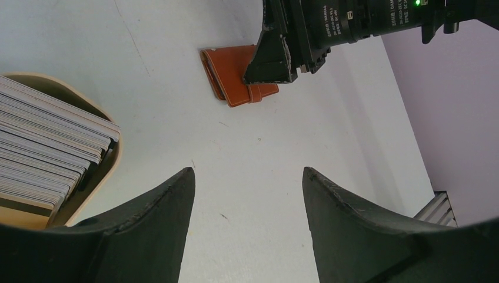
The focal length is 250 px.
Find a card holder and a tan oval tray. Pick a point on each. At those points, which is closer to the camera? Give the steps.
Card holder: pixel (226, 61), depth ≈ 32.9 cm
Tan oval tray: pixel (44, 82), depth ≈ 19.0 cm
Depths: 19.0 < 32.9
Closer: tan oval tray
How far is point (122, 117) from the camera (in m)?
0.256
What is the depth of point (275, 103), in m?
0.389
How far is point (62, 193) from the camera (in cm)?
17.0
